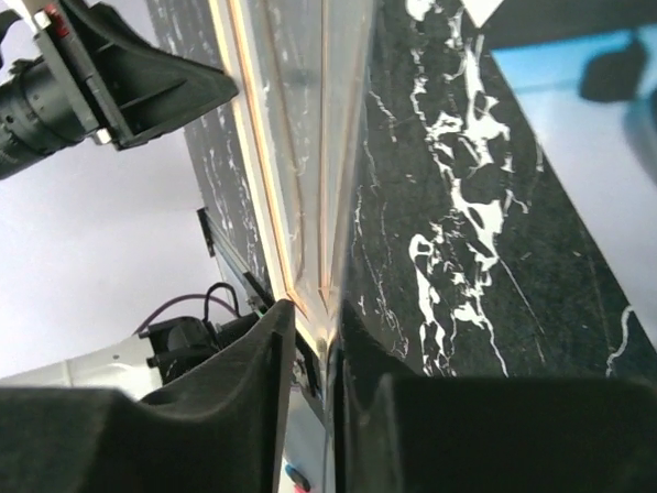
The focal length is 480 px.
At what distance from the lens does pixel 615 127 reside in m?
0.120

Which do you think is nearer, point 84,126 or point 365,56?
point 365,56

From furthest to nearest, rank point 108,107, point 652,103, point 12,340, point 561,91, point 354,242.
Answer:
point 12,340, point 108,107, point 354,242, point 561,91, point 652,103

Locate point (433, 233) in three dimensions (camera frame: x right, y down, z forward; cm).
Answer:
(4.7, -0.6, 21.3)

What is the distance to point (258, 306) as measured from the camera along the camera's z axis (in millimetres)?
639

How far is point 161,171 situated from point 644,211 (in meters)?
0.719

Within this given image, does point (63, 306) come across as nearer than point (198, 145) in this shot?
No

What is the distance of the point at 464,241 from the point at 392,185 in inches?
2.02

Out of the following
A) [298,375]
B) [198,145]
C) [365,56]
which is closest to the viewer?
[365,56]

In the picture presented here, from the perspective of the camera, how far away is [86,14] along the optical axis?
0.302 m

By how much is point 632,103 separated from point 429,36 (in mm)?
80

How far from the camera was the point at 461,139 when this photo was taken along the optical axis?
0.175 metres

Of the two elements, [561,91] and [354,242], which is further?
[354,242]

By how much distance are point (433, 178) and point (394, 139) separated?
0.096 ft

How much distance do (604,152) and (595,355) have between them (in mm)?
68

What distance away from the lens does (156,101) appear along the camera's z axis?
0.328 meters

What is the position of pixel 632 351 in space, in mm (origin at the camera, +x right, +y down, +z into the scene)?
(90, 31, 139)

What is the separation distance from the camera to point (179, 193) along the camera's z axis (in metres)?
0.777

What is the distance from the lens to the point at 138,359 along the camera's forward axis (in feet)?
1.652

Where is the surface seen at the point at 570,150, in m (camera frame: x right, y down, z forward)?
(0.069, -0.027, 0.134)

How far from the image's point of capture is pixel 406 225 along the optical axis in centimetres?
23.2

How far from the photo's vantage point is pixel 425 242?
0.222 m

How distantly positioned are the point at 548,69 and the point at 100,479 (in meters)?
0.141
